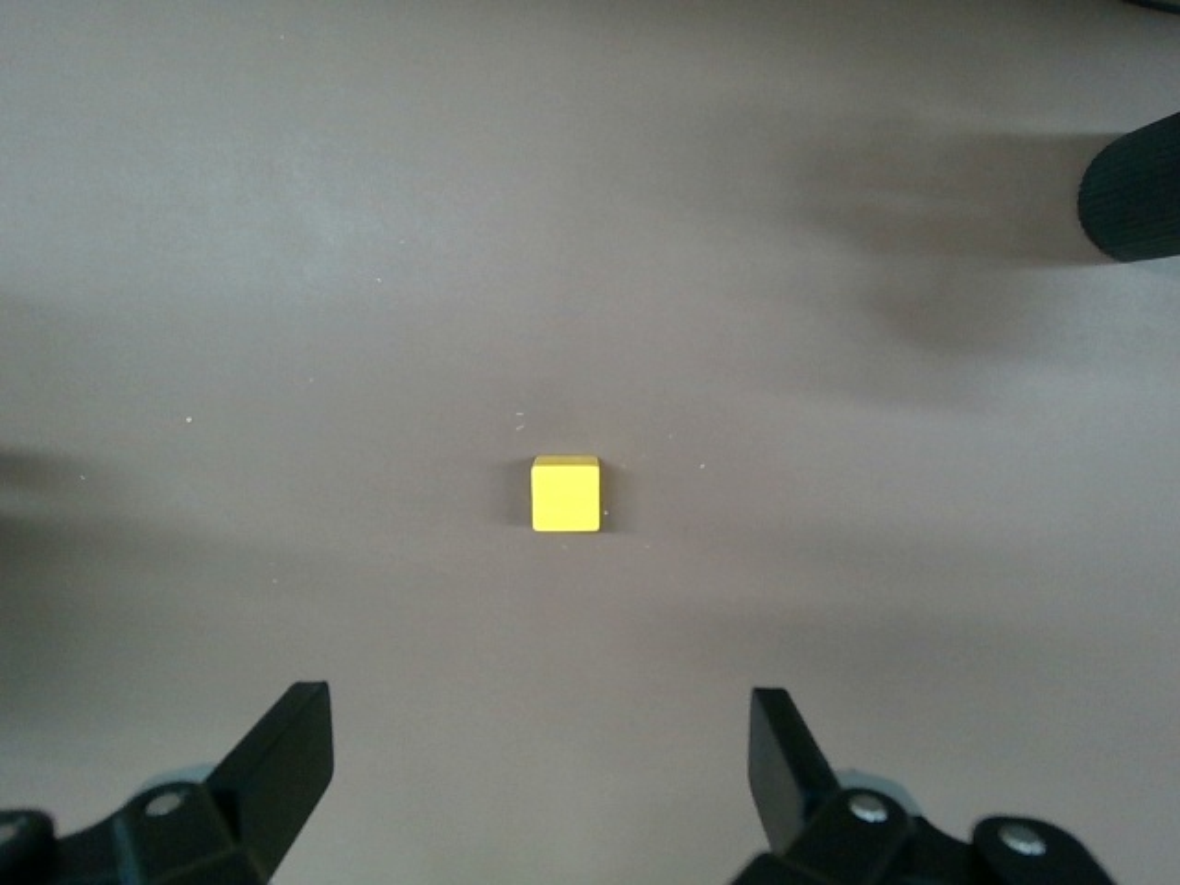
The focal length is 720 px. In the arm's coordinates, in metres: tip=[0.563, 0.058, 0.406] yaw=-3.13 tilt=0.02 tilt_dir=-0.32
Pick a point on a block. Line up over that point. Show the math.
Block: pixel (566, 502)
Going straight down, the gripper lands at: (584, 472)
Gap right in the image ≈ -0.012 m
Gap up in the image ≈ -0.022 m
Image right, in the arm's axes = (cos(yaw), sin(yaw)) = (cos(-3.13), sin(-3.13)) = (-1.000, -0.012)
Image up, in the arm's axes = (-sin(yaw), cos(yaw)) = (0.012, -1.000)
Move = gap right × image right + gap up × image up = -0.012 × (-1.000, -0.012) + (-0.022) × (0.012, -1.000) = (0.012, 0.022) m
New position = tip + move = (0.563, 0.058) + (0.012, 0.022) = (0.575, 0.080) m
Distance to move = √(0.012² + 0.022²) = 0.025 m
Lined up to begin with (within 0.02 m)? 0.025 ≥ 0.02, so no
